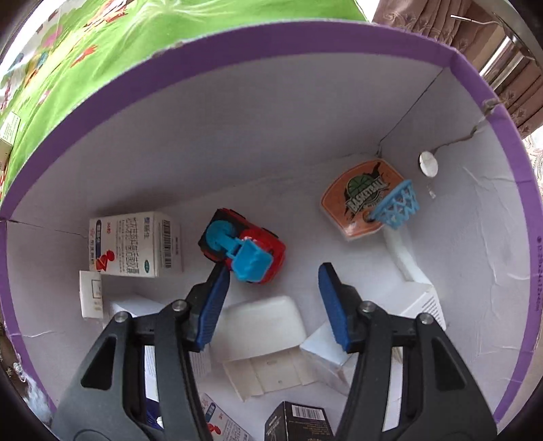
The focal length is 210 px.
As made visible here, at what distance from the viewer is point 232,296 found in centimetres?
14.3

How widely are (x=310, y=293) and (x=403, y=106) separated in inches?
5.76

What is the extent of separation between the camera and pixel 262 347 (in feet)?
0.38

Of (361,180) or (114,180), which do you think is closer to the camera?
(114,180)

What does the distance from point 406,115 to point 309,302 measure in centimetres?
15.2

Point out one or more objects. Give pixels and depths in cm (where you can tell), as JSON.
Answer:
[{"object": "toy basketball hoop", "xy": [377, 200]}, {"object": "purple-rimmed box", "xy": [238, 44]}, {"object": "black box", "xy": [299, 422]}, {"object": "medicine carton", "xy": [134, 244], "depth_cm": 11.9}, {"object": "white plastic tray", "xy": [265, 326], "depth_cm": 12.1}]

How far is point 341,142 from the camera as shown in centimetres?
14.1

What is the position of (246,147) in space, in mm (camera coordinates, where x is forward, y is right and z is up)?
(112, -16, 36)

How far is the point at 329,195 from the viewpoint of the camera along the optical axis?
15.6 centimetres

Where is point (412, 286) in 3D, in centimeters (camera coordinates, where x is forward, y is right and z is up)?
(12.6, 10.4, -5.7)

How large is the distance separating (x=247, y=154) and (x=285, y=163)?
37mm

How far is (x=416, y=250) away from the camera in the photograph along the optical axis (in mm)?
149

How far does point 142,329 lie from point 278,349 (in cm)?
8.8

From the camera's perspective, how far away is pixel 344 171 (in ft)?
0.54

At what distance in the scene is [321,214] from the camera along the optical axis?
0.518 feet

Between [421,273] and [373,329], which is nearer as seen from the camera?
[373,329]

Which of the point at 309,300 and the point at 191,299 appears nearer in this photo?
the point at 191,299

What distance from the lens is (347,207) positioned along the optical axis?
14.9 cm
